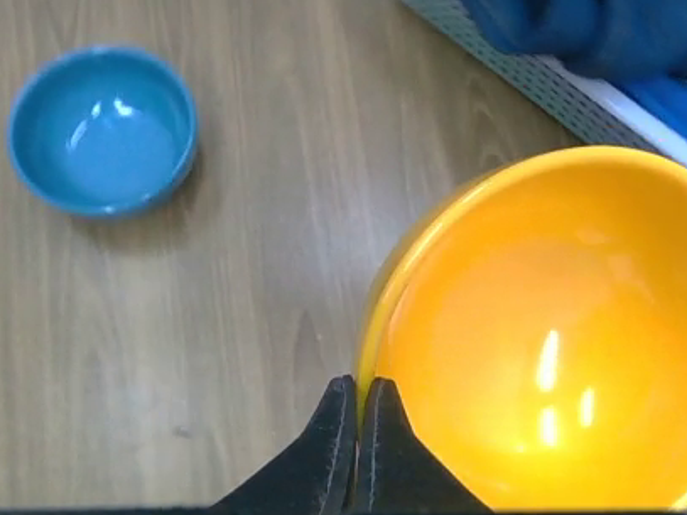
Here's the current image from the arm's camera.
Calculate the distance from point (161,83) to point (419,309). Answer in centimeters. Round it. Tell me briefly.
Best guess: 34 cm.

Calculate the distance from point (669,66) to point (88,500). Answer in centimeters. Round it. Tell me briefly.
Best guess: 42 cm.

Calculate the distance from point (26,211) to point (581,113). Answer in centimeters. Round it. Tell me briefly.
Best guess: 38 cm.

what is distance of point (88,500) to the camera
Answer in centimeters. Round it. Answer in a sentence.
Point (88,500) sits about 40 cm away.

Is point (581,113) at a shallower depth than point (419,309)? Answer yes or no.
No.

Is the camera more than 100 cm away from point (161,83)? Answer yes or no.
No.

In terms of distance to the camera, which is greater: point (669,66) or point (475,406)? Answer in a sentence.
Point (669,66) sits farther back.

